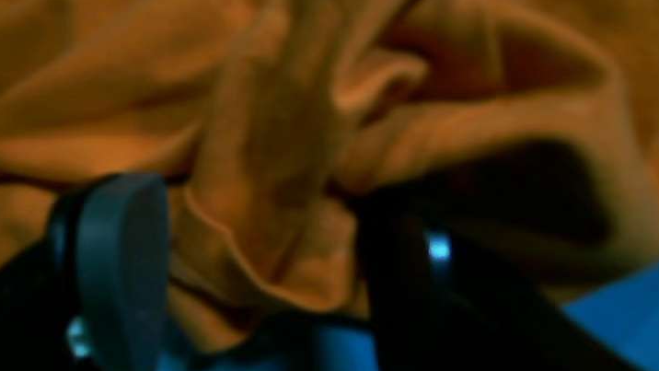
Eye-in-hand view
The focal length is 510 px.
Say whether the spot at x=154, y=111 sits closer to the lens than the spot at x=621, y=179 does.
(A) No
(B) Yes
(A) No
From where this photo was taken, how far away is the spot at x=509, y=18?
(A) 7.5 cm
(B) 11.0 cm
(B) 11.0 cm
distance camera the spot at x=534, y=128
(A) 9.7 cm
(B) 1.4 cm
(C) 5.0 cm
(D) 2.6 cm
(A) 9.7 cm
What's the depth to the spot at x=658, y=51?
(A) 12.0 cm
(B) 6.0 cm
(A) 12.0 cm
If I'm looking through this camera, how far away is the spot at x=198, y=57?
(A) 13.2 cm
(B) 25.5 cm
(C) 6.9 cm
(D) 3.6 cm
(A) 13.2 cm
Give me the depth of the spot at x=118, y=322.
(A) 35.0 cm
(B) 7.6 cm
(C) 75.2 cm
(D) 16.3 cm
(B) 7.6 cm
Report the point-to-point distance between the spot at x=118, y=322 and the spot at x=154, y=111.
(A) 7.5 cm
(B) 1.7 cm
(C) 15.9 cm
(D) 3.5 cm
(A) 7.5 cm
